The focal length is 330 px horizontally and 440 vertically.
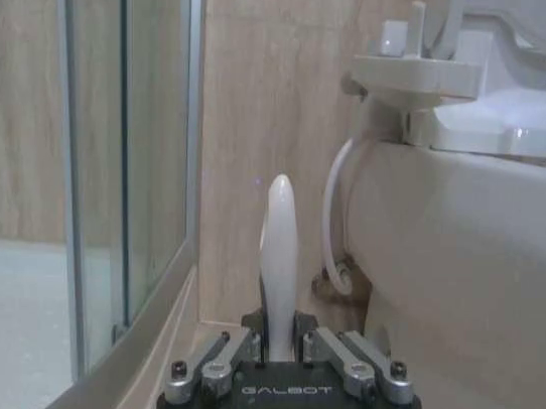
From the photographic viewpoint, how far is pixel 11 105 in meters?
0.80

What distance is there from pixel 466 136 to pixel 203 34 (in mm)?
590

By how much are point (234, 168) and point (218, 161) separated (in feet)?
0.14

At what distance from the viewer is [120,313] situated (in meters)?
0.52

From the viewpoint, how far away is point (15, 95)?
2.629 ft

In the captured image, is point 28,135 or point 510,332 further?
point 28,135

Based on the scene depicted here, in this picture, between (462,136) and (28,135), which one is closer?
(462,136)

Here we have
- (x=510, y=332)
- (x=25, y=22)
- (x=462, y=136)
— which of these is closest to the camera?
(x=510, y=332)

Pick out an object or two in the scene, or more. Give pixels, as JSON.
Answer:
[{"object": "toilet brush", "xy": [279, 269]}]

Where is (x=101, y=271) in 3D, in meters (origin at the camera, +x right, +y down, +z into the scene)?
(-0.246, 0.072, 0.463)

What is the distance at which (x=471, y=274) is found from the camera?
0.35 m

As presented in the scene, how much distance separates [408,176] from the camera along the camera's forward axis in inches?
18.91

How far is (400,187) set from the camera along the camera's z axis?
1.623 feet

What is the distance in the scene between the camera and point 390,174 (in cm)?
52.8

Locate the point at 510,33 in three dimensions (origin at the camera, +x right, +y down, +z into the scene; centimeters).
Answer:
(33.7, -18.1, 47.5)

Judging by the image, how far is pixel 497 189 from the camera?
0.33 metres

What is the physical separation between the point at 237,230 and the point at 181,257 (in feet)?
0.48

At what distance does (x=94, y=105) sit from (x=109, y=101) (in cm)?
2.3
